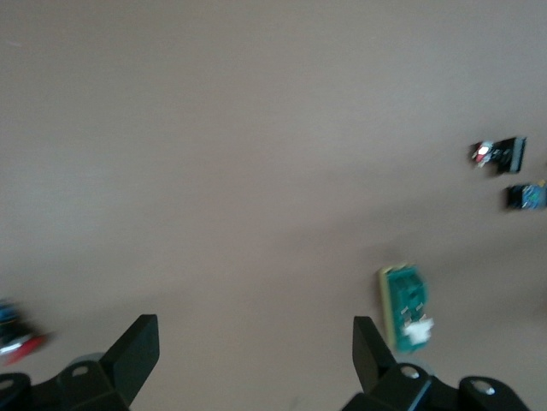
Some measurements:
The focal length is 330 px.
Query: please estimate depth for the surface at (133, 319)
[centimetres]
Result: 44.3 centimetres
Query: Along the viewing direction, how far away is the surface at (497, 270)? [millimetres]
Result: 522 millimetres
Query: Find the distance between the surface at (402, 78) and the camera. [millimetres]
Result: 474 millimetres
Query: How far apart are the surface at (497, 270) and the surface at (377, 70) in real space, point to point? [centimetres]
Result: 36.3 centimetres
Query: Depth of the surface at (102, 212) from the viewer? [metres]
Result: 0.427 metres
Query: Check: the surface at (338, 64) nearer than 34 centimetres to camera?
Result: no
